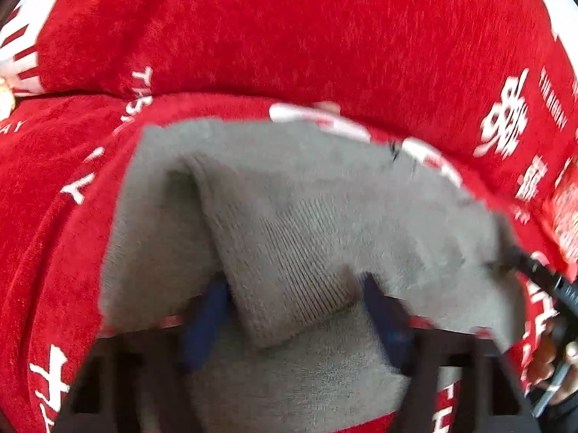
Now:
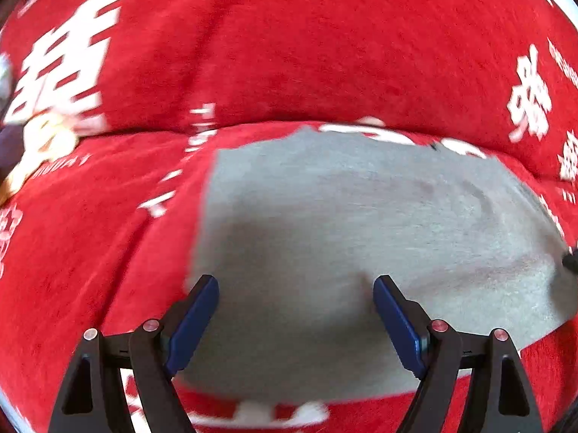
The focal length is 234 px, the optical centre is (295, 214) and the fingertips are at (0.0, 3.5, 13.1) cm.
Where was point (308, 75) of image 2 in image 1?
[266, 47]
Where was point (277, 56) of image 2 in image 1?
[235, 22]
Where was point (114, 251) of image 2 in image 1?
[35, 244]
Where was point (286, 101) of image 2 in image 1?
[235, 73]
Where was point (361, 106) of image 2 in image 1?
[320, 90]
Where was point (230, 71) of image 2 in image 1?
[179, 33]
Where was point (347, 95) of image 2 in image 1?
[307, 76]
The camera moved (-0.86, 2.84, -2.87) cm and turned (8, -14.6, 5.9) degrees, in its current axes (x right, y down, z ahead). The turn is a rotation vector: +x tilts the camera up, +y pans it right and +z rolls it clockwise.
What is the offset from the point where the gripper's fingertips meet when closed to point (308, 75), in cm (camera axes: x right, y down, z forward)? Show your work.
Match in image 1: (266, 47)
Lens distortion: too large to triangulate
Depth ≈ 25.1 cm
Right of the camera ≈ 1.6 cm
Down from the camera ≈ -17.1 cm
Offset = (right, down, depth) − fingertips = (1.6, -17.1, 25.1) − (0.0, 3.5, 13.1) = (1.6, -20.6, 12.0) cm
Between the fingers? no
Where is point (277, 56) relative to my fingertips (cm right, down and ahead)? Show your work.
Match in image 1: (235, 22)
Lens distortion: too large to triangulate
Depth ≈ 23.4 cm
Right of the camera ≈ -2.2 cm
Down from the camera ≈ -19.0 cm
Offset = (right, down, depth) − fingertips = (-2.2, -19.0, 23.4) − (0.0, 3.5, 13.1) = (-2.2, -22.5, 10.3) cm
Between the fingers? no
